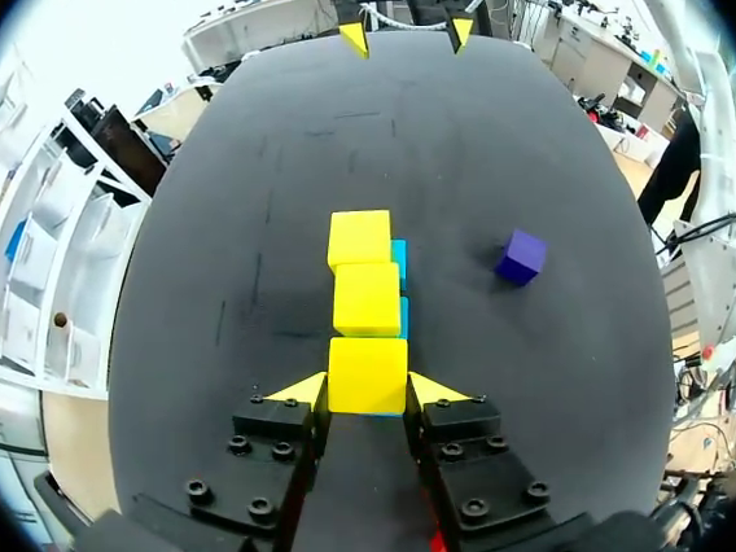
From the viewpoint of this shot, is the surface at x=595, y=257 under 40 cm away? (Y/N)
Y
Distance of the surface at x=556, y=359 from the lens (cm)? Answer in a sentence.
I'd estimate 18.1 cm.
What's the length of the vector from the surface at x=504, y=224 to the surface at x=556, y=359 (cm)? Tell me briefly.
About 13.1 cm.
Which is the closer of the two, the surface at x=556, y=226 or the surface at x=368, y=446? Answer in a sentence.
I'd say the surface at x=368, y=446.
Please determine whether the surface at x=504, y=224 is closer to the camera than the surface at x=213, y=70. (Y/N)
Y
How far is the surface at x=367, y=258 from me, looking through this camera (cm)? Tell me briefly.
Approximately 13.1 cm.
